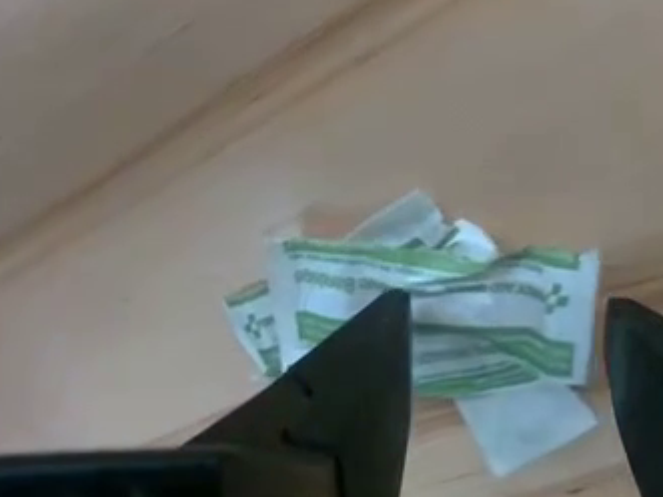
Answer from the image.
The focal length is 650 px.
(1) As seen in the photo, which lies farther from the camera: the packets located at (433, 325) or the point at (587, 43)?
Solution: packets located at (433, 325)
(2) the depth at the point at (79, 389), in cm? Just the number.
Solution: 16.3
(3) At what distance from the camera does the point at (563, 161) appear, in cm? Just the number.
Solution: 10.4
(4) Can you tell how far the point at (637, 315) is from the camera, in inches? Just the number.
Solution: 3.6
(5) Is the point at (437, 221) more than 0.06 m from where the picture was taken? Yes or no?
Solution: yes
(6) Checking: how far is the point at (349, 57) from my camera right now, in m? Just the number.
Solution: 0.110
